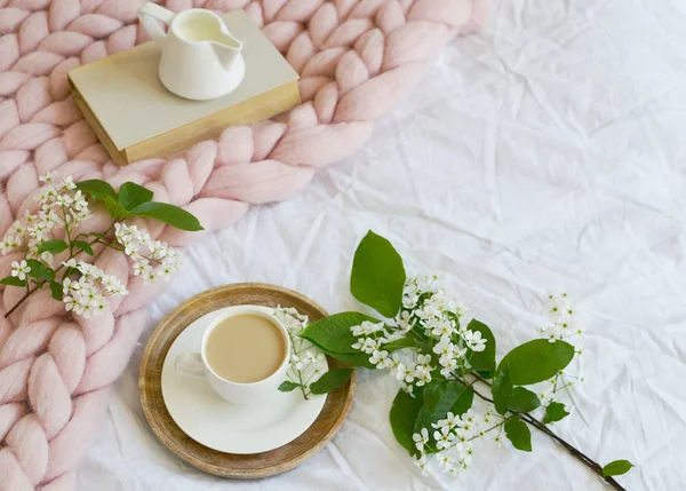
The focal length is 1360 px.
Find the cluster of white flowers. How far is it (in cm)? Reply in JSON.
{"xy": [421, 327], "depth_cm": 124.5}
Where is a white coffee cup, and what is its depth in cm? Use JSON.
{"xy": [229, 386], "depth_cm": 116.6}
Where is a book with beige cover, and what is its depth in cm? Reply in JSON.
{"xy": [172, 116], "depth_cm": 133.4}
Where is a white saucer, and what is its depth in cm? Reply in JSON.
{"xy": [229, 416], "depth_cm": 119.9}
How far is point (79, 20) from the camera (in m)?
1.408
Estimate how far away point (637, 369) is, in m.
1.253
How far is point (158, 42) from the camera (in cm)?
135.9
